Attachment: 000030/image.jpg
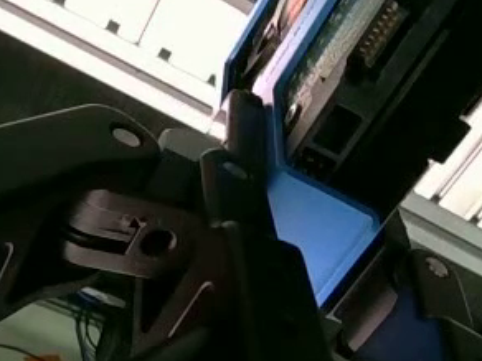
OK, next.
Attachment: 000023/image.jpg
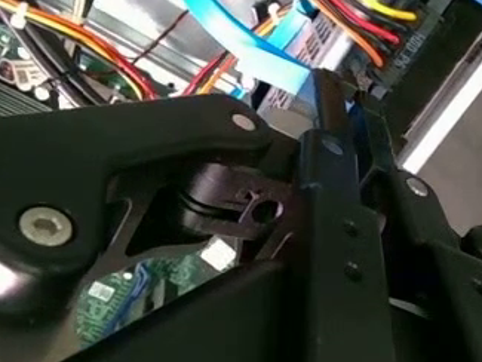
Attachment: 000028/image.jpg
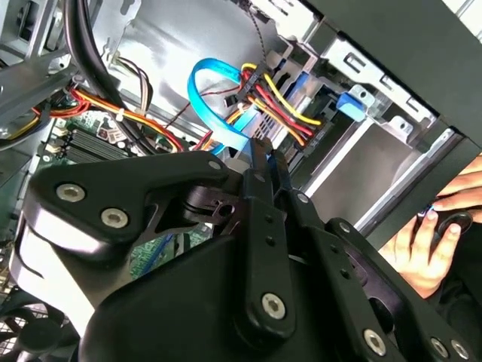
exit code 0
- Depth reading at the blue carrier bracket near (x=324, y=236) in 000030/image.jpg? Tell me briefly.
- 14.0 centimetres from the camera.
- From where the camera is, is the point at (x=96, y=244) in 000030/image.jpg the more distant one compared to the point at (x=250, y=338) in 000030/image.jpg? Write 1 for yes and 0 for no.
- 1
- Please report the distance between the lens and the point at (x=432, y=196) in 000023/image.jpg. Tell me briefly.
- Depth: 12.4 centimetres.
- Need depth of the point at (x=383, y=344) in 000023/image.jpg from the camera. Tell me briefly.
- About 7.2 centimetres from the camera.
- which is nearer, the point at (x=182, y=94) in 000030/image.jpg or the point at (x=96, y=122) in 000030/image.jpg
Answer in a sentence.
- It's the point at (x=96, y=122) in 000030/image.jpg.
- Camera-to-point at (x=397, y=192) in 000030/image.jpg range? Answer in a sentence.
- I'd say 13.6 centimetres.
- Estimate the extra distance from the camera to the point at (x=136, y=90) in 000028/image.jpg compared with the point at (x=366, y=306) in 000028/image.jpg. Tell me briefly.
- by 22.5 centimetres
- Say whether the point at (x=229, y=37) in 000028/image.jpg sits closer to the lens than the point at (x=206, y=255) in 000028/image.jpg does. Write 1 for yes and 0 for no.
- 0
